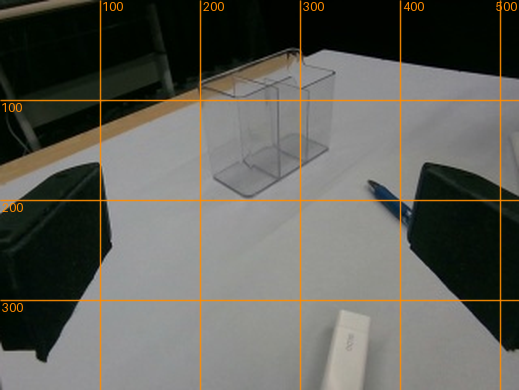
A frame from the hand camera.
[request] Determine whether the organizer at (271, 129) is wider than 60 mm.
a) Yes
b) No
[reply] a
